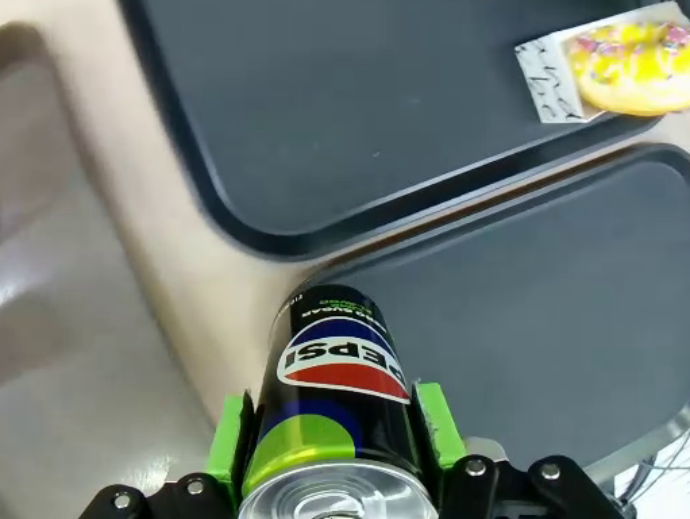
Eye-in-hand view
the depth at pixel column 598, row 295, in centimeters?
Approximately 32.1 centimeters.

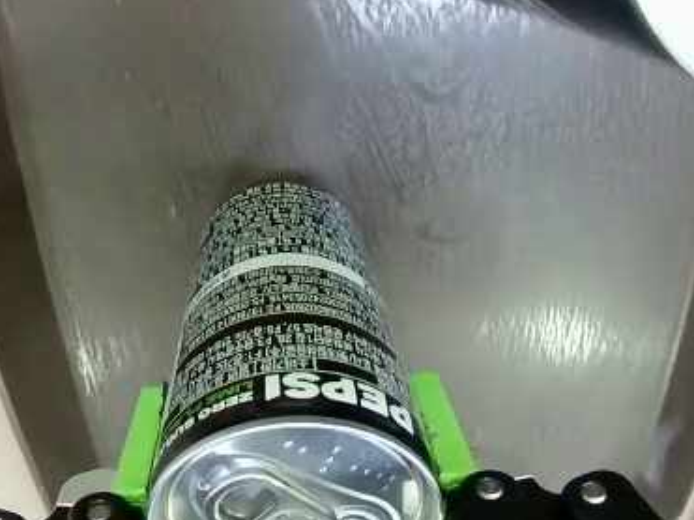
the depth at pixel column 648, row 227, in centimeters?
Approximately 24.1 centimeters.

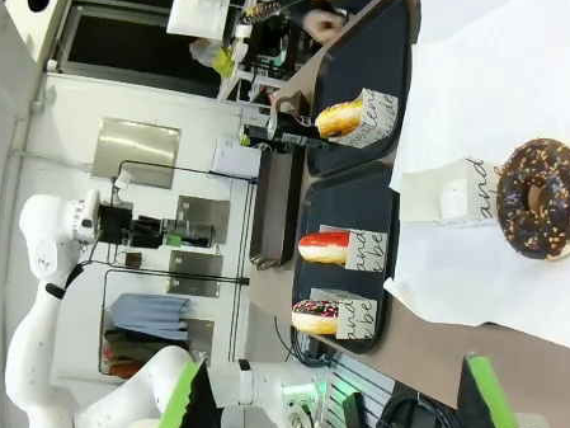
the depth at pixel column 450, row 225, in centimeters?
Approximately 41.7 centimeters.

